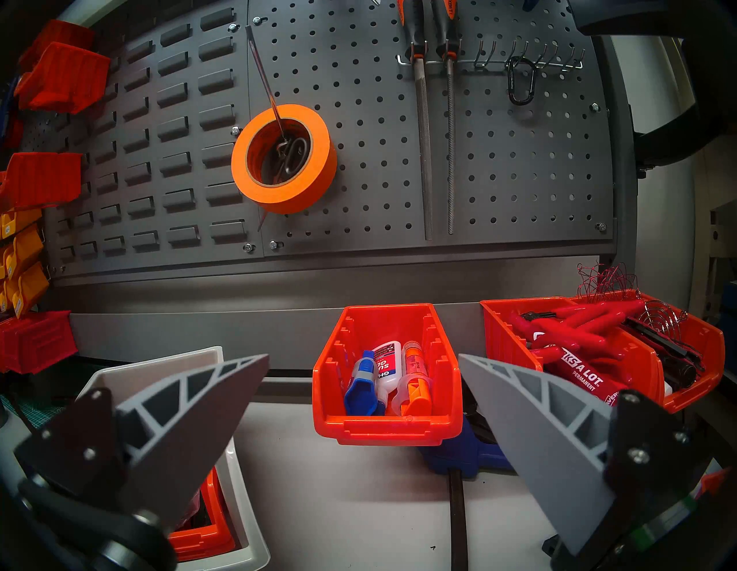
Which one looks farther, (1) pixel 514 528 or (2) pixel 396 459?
(2) pixel 396 459

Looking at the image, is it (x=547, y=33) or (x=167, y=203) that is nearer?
(x=547, y=33)

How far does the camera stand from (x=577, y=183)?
12.10 inches

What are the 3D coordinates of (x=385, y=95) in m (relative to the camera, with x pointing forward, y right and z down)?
(0.312, 0.026, -0.222)

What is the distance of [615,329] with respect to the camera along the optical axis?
21.3 cm

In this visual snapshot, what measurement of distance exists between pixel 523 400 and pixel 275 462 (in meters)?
0.325

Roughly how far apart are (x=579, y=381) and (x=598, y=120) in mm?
323

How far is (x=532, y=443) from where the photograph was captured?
2.54 inches

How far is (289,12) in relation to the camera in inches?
11.81

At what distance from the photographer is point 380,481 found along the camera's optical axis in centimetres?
26.8

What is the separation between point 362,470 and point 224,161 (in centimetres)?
41.0

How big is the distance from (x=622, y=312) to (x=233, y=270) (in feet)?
1.446

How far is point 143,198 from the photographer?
37.1 centimetres

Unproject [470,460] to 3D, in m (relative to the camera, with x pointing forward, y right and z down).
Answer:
(0.255, 0.105, 0.174)

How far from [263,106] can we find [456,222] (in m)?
0.282

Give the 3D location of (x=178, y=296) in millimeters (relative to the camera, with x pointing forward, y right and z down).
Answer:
(513, -358, 25)

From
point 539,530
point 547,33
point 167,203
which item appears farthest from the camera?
point 167,203

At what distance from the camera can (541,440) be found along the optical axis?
6.1 centimetres

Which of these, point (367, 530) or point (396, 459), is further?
point (396, 459)

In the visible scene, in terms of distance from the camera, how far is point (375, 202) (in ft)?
1.115

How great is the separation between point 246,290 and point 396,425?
0.393 meters

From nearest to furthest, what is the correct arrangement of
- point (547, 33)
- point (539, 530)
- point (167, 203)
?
point (539, 530) < point (547, 33) < point (167, 203)

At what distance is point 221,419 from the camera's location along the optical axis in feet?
0.263
